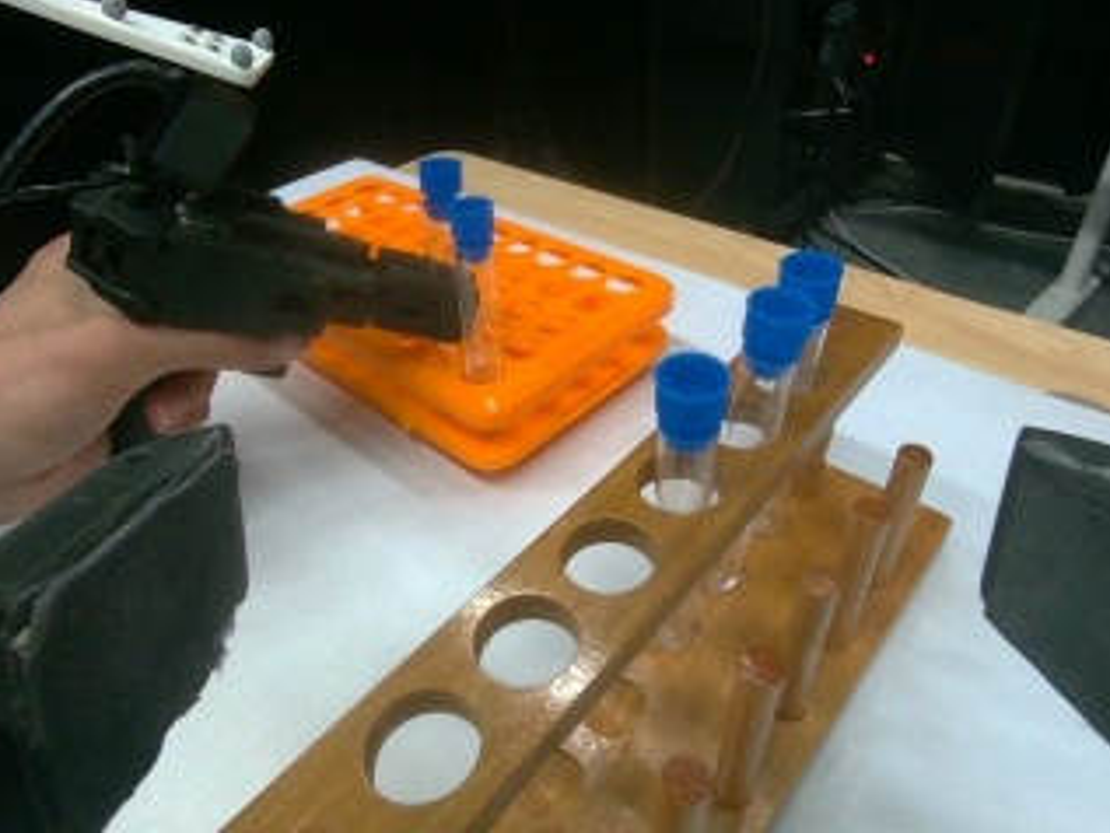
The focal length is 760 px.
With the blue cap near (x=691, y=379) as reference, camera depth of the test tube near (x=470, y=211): farther.
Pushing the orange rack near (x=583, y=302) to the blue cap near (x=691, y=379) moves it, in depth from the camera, closer
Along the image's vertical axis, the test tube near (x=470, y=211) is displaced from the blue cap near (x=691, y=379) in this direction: up.
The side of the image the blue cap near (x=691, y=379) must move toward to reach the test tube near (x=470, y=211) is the left.
